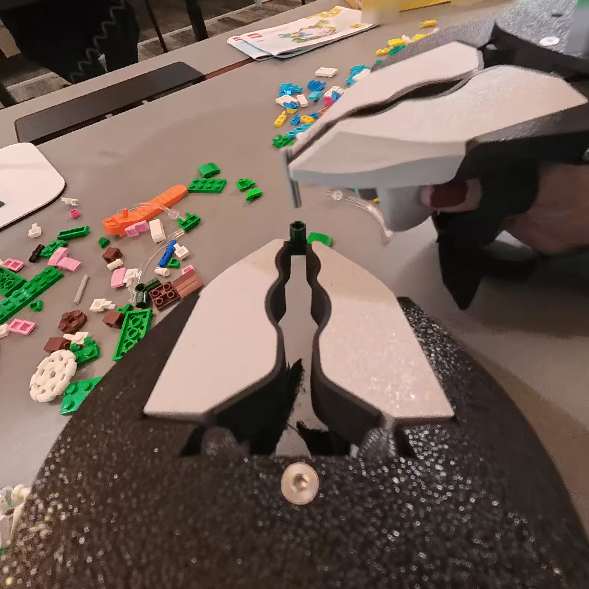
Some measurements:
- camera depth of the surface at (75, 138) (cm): 36.2
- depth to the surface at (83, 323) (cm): 20.6
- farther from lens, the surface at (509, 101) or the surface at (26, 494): surface at (26, 494)
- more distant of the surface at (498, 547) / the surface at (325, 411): surface at (325, 411)
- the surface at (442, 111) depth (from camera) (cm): 9.5
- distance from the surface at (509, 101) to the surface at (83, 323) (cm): 24.7
